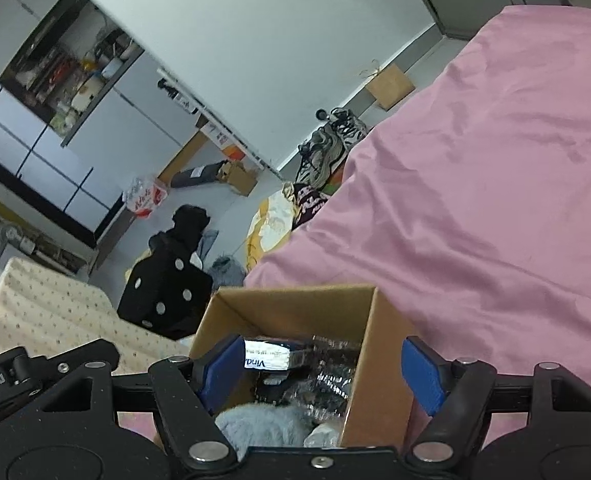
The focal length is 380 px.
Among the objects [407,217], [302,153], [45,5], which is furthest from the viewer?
[45,5]

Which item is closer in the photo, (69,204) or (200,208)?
(200,208)

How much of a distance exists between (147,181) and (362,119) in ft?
4.828

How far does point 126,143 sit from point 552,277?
242.6 cm

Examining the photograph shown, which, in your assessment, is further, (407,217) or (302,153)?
(302,153)

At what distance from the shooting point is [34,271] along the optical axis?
0.693 metres

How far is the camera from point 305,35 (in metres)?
1.172

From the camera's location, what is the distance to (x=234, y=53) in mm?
1126

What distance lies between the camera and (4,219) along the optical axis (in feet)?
7.553

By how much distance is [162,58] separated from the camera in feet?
3.444

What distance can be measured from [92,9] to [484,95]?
9.053 ft

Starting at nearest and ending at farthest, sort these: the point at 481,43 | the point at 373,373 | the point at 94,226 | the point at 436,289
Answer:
the point at 373,373 < the point at 436,289 < the point at 481,43 < the point at 94,226

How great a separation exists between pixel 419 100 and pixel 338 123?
83.3 cm

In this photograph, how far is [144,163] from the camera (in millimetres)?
2301

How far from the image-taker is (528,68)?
323mm

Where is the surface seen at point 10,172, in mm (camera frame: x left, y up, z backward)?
(2213, 529, -2308)

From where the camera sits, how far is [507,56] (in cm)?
35.6

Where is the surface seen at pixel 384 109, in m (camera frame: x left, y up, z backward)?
(-0.317, 0.473, -1.294)

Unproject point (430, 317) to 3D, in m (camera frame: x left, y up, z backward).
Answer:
(-0.102, -0.059, -0.272)

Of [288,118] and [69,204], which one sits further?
[69,204]

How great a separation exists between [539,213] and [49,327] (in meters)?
0.755

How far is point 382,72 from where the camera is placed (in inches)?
49.27

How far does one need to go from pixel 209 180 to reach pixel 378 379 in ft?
5.844
